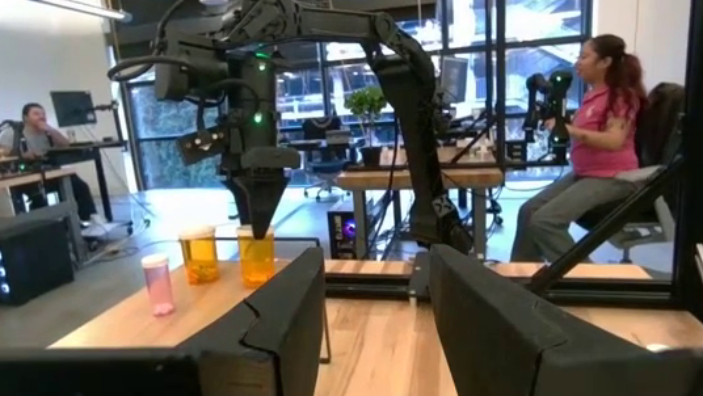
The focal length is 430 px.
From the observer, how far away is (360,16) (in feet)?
1.840

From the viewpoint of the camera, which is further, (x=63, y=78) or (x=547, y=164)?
(x=63, y=78)

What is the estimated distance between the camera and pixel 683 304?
66.3 centimetres

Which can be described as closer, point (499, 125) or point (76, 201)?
point (499, 125)

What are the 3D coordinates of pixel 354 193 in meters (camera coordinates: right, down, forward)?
(0.013, -0.022, 2.067)

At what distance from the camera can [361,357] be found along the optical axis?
60.1cm

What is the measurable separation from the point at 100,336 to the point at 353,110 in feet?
6.195

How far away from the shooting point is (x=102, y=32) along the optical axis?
4587 mm

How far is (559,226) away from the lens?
200.7cm

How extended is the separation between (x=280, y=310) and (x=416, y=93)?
0.586m

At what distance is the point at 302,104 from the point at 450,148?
7.985 feet

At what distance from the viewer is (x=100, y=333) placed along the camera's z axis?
0.407 metres

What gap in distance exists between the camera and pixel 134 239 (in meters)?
3.980

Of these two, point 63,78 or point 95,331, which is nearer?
point 95,331

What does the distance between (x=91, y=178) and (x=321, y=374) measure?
4338 millimetres

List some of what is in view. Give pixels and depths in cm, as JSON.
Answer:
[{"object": "orange bottle", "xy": [256, 256], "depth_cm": 49.4}, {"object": "pink bottle", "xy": [158, 283], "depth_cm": 43.6}]

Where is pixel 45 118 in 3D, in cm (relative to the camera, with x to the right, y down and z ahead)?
(-267.4, -69.1, 356.5)

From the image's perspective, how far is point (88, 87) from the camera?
4.421m
